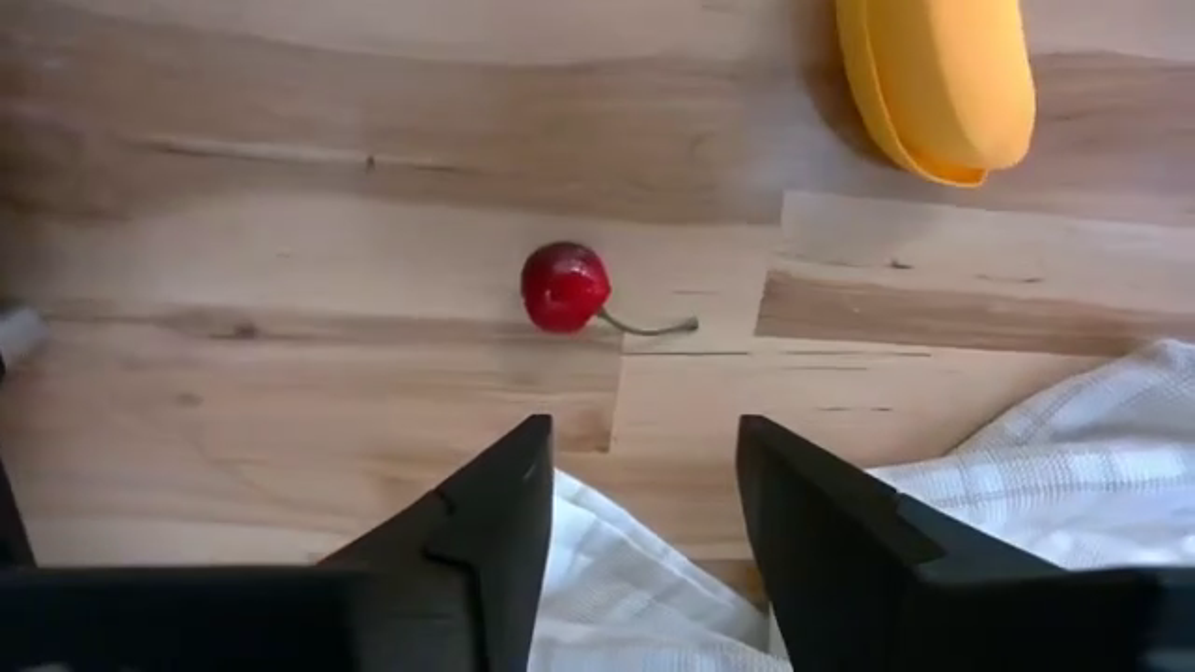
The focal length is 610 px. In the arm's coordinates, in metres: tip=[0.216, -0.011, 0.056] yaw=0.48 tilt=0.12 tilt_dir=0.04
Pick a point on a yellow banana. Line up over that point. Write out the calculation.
Yellow banana: pixel (938, 84)
Going straight down, the gripper lands at: (609, 308)
Offset right in the image ~ 0.069 m
Offset up in the image ~ 0.061 m
Image right, in the arm's axes = (cos(yaw), sin(yaw)) = (cos(0.48), sin(0.48)) = (0.887, 0.462)
Image up, in the arm's axes = (-sin(yaw), cos(yaw)) = (-0.462, 0.887)
Move = offset right * image right + offset up * image up = 0.069 * (0.887, 0.462) + 0.061 * (-0.462, 0.887) = (0.033, 0.086) m
Target = tip + move = (0.216, -0.011) + (0.033, 0.086) = (0.249, 0.075) m
Length of the move = sqrt(0.033**2 + 0.086**2) = 0.092 m
Lined up to begin with (within 0.02 m)? 0.092 >= 0.02, so no
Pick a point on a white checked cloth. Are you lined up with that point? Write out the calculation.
White checked cloth: pixel (1046, 448)
Going straight down, the gripper lands at: (609, 308)
Offset right in the image ~ 0.132 m
Offset up in the image ~ -0.042 m
Image right, in the arm's axes = (cos(yaw), sin(yaw)) = (cos(0.48), sin(0.48)) = (0.887, 0.462)
Image up, in the arm's axes = (-sin(yaw), cos(yaw)) = (-0.462, 0.887)
Move = offset right * image right + offset up * image up = 0.132 * (0.887, 0.462) + (-0.042) * (-0.462, 0.887) = (0.136, 0.024) m
Target = tip + move = (0.216, -0.011) + (0.136, 0.024) = (0.352, 0.013) m
Length of the move = sqrt(0.136**2 + 0.024**2) = 0.138 m
Lined up (within 0.02 m)? 0.138 >= 0.02, so no
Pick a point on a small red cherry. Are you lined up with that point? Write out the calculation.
Small red cherry: pixel (566, 290)
Going straight down, the gripper lands at: (609, 308)
Offset right in the image ~ -0.013 m
Offset up in the image ~ 0.011 m
Image right, in the arm's axes = (cos(yaw), sin(yaw)) = (cos(0.48), sin(0.48)) = (0.887, 0.462)
Image up, in the arm's axes = (-sin(yaw), cos(yaw)) = (-0.462, 0.887)
Move = offset right * image right + offset up * image up = -0.013 * (0.887, 0.462) + 0.011 * (-0.462, 0.887) = (-0.017, 0.004) m
Target = tip + move = (0.216, -0.011) + (-0.017, 0.004) = (0.199, -0.007) m
Length of the move = sqrt((-0.017)**2 + 0.004**2) = 0.017 m
Lined up (within 0.02 m)? 0.017 < 0.02, so yes
